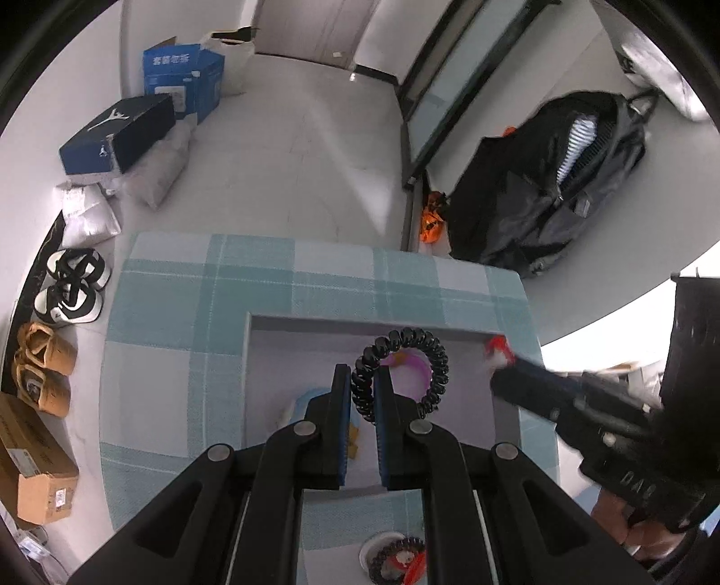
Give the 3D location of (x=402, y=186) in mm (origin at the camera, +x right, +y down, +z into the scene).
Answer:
(166, -475, 1014)

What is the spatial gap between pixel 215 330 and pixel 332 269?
10.8 cm

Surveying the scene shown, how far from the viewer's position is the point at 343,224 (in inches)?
32.80

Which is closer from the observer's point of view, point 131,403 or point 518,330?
point 131,403

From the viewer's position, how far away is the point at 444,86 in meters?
0.825

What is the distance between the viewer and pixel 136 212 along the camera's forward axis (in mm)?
588

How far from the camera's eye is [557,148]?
231 millimetres

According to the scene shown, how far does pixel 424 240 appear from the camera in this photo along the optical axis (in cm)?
81.6

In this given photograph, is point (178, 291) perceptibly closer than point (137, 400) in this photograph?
No

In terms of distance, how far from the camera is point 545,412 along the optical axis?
10.5 centimetres

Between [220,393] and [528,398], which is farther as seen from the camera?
[220,393]

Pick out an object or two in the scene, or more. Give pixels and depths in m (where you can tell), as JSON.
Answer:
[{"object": "black coil hair tie", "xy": [402, 372]}, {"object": "grey box", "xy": [258, 360], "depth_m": 0.180}]

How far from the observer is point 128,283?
0.163m

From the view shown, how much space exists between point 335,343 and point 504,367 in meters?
0.106

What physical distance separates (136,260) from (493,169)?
0.527 m

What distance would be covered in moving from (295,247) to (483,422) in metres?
0.214

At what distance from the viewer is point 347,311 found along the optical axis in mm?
224

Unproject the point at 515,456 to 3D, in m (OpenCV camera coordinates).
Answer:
(0.043, 0.041, 0.060)
